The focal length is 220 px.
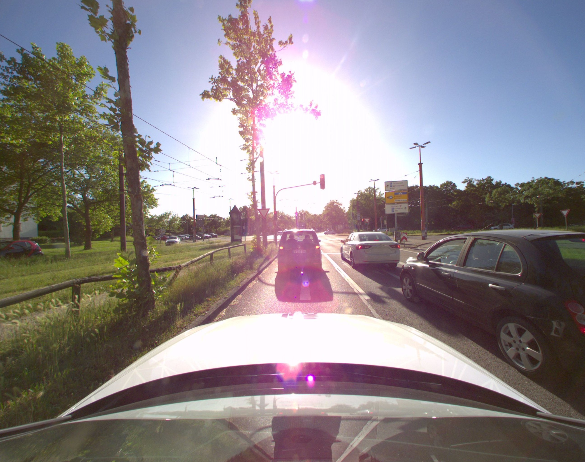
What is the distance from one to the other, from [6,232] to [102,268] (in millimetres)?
47727

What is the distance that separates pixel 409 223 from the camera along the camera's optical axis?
219 ft

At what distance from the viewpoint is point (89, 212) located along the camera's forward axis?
31071 millimetres

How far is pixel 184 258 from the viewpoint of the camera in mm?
13038

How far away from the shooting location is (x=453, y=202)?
6103 cm

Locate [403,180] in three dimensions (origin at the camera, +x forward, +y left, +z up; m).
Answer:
(21.92, -10.74, 4.88)

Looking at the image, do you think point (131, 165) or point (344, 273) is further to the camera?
point (344, 273)

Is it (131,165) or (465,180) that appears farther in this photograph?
(465,180)

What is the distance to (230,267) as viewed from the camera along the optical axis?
7.43m

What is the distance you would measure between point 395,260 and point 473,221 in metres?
70.0

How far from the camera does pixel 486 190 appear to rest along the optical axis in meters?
61.5

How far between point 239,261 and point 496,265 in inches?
311

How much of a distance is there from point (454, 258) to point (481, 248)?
0.38 meters

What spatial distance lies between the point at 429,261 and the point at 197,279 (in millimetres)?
5092

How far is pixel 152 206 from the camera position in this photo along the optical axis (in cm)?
3007

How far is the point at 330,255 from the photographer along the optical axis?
13400 millimetres

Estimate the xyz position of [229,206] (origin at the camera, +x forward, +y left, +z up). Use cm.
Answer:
(7269, 2222, 749)

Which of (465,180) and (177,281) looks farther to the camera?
(465,180)

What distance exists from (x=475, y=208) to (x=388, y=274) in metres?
67.4

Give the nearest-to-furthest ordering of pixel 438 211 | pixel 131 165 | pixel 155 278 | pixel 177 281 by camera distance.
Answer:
1. pixel 131 165
2. pixel 155 278
3. pixel 177 281
4. pixel 438 211

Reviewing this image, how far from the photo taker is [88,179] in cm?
2666

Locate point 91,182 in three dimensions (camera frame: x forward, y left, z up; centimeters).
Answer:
(2351, 2197, 501)

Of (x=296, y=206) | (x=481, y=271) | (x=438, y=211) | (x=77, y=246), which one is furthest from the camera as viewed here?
(x=296, y=206)
